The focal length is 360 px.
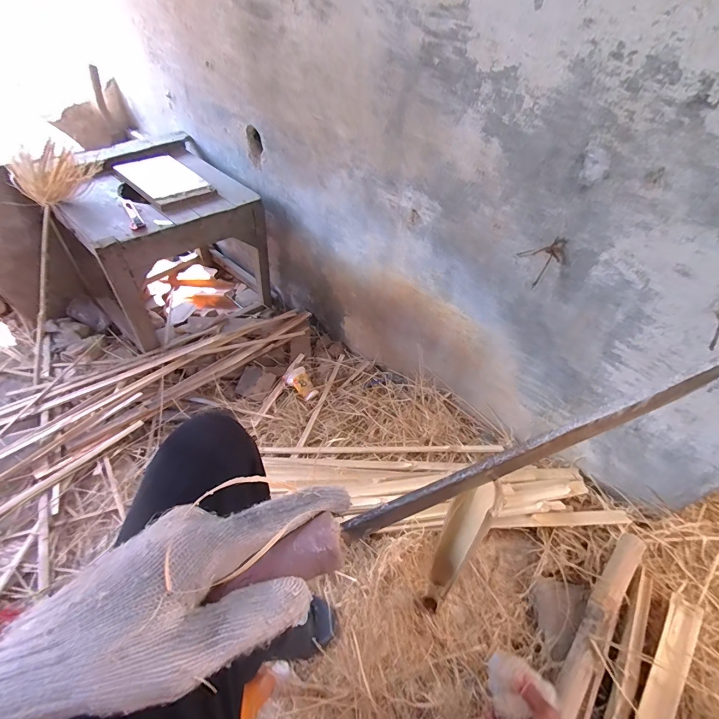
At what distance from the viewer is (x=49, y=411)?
39.55 inches

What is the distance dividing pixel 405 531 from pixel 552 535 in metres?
0.313

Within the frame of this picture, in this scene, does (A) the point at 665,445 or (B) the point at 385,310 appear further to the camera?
(B) the point at 385,310

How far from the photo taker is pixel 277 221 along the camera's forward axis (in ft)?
3.651

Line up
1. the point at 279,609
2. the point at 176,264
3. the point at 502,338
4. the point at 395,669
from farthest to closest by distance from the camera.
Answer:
the point at 176,264
the point at 502,338
the point at 395,669
the point at 279,609

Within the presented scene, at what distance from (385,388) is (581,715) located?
750 mm

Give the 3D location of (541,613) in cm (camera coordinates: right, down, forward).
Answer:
(34.9, 48.7, 70.0)

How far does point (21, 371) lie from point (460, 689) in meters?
1.409

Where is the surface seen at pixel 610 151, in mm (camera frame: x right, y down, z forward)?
(346, -287, 502)

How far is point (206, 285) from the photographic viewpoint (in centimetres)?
139.7

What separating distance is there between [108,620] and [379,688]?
25.55 inches

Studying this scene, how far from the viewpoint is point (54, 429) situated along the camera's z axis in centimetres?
94.8

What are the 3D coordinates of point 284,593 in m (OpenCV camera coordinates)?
(-0.037, 0.117, 0.182)

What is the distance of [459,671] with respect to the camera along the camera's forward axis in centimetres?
64.6

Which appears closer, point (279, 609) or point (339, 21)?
point (279, 609)

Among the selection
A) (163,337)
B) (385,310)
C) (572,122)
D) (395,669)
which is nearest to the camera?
(572,122)

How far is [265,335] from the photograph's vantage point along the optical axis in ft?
3.962

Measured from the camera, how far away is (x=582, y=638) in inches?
24.26

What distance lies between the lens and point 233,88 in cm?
93.4

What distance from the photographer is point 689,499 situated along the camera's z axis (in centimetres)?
71.8

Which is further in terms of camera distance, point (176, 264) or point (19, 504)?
point (176, 264)

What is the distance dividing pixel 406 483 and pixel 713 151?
73.2cm

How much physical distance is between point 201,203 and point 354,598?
1.008m
